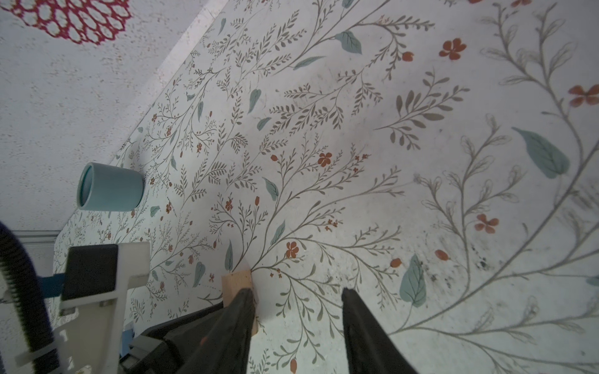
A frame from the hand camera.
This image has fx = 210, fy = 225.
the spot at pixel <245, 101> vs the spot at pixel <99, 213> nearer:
The spot at pixel <245, 101>
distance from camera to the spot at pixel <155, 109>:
0.424 m
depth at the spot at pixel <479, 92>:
0.149 m
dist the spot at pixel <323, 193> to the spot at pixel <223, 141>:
0.170 m
